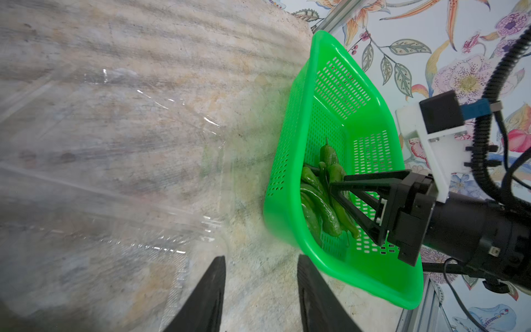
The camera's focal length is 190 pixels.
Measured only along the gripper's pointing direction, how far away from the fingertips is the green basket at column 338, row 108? 38.3 centimeters
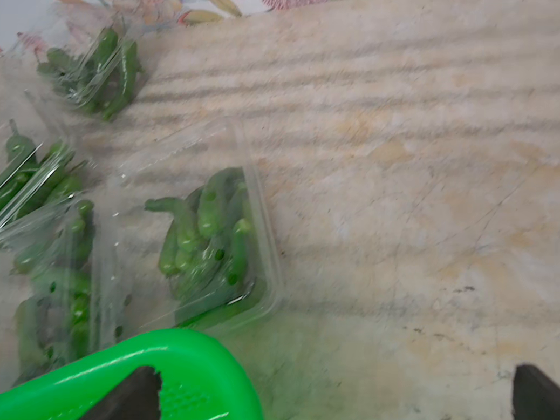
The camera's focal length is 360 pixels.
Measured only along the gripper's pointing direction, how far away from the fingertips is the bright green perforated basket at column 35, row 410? 7.4 centimeters
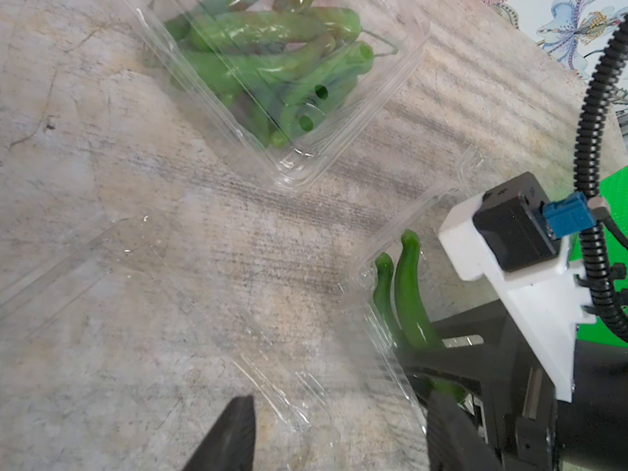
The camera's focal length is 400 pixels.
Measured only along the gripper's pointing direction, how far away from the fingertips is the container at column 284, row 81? 17.7 centimeters
